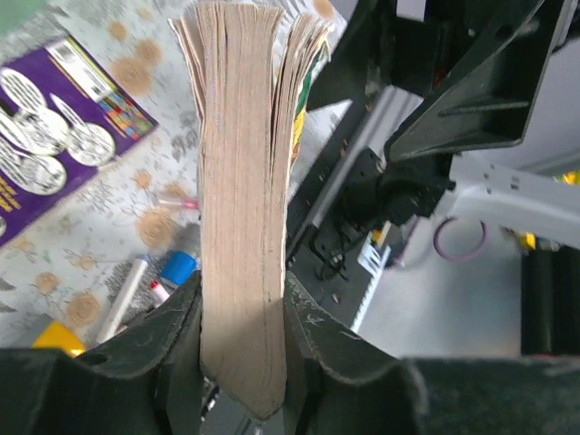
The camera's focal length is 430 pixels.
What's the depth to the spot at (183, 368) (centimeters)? About 8.0 cm
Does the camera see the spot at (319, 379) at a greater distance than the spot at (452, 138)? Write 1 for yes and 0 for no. 0
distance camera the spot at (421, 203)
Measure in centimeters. About 48.9 cm
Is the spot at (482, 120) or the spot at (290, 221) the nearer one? The spot at (482, 120)
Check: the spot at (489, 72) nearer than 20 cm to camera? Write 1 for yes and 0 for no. 0
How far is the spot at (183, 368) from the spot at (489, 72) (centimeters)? About 22.9 cm
